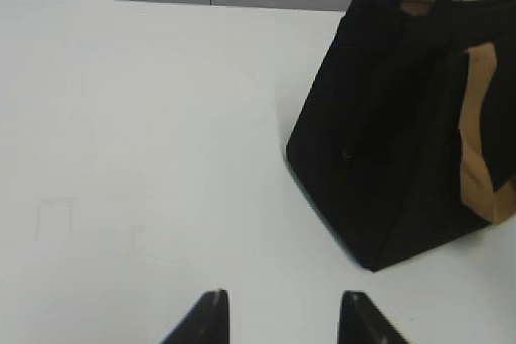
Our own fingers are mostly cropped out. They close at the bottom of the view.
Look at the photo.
the bag at [404, 139] left-right relation to gripper = Right
camera range to the bag at [404, 139] = 328 millimetres
